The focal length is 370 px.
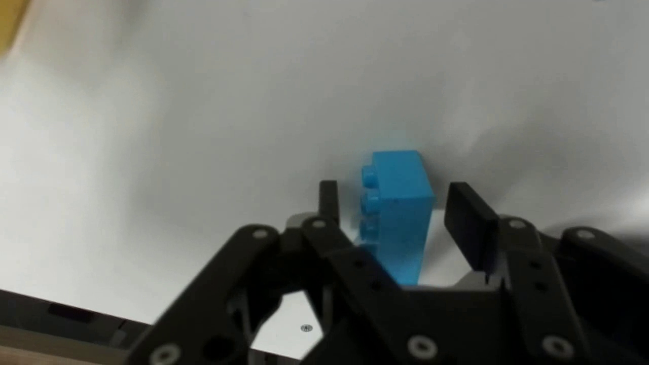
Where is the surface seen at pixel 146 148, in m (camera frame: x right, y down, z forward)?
(-0.075, -0.015, 0.155)

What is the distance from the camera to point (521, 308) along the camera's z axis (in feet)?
0.254

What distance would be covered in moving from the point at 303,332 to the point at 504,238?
0.155 m

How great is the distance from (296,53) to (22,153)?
124 millimetres

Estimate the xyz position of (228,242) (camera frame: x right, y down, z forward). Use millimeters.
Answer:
(-29, 18, 112)

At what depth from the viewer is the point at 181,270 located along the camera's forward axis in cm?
19.6

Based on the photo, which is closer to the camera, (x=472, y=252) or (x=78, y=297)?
(x=472, y=252)

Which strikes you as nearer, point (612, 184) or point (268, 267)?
point (268, 267)

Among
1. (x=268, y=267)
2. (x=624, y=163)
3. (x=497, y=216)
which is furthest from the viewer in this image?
(x=624, y=163)

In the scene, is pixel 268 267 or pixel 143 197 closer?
pixel 268 267

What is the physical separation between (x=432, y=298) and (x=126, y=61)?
0.425 ft

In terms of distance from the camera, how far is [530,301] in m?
0.080

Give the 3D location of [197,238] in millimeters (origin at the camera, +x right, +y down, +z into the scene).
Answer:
(-63, 27, 183)

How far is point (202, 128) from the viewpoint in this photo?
150 mm

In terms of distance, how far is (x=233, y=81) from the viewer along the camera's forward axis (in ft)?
0.456

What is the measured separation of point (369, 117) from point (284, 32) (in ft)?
0.148

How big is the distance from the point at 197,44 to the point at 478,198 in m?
0.120

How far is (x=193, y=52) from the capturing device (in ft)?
0.436

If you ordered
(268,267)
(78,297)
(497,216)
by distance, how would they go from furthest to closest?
1. (78,297)
2. (497,216)
3. (268,267)

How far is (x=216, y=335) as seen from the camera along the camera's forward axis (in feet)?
0.259

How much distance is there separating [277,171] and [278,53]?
0.050m

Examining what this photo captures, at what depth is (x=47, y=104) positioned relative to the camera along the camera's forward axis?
0.144 meters

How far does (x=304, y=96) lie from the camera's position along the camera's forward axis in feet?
0.467
